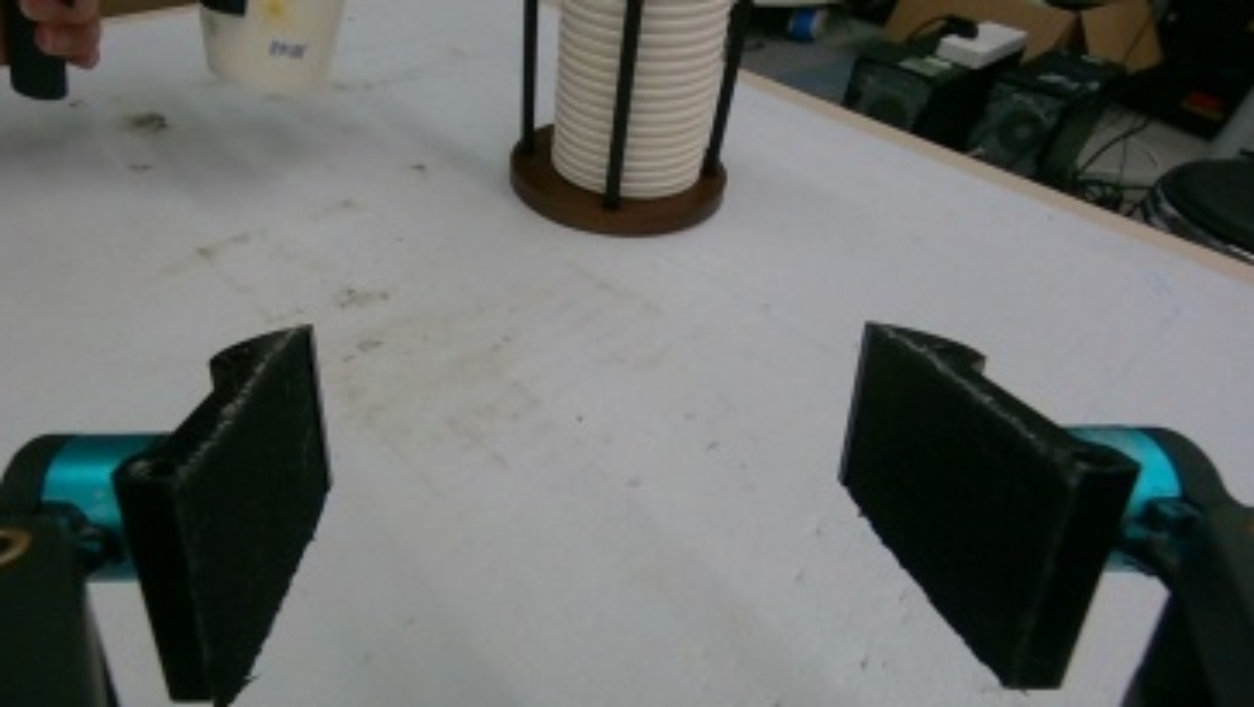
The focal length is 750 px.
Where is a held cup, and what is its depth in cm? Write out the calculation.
Pixel: (270, 39)
Edges: (204, 46), (335, 46)
Span in the image = 335 - 204 = 131 px
Actual span: about 5.6 cm
Depth = focal length * actual span / span in the image = 750 * 5.6 / 131 = 32.1 cm
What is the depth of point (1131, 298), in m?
0.325
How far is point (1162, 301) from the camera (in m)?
0.323
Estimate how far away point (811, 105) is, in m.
0.470
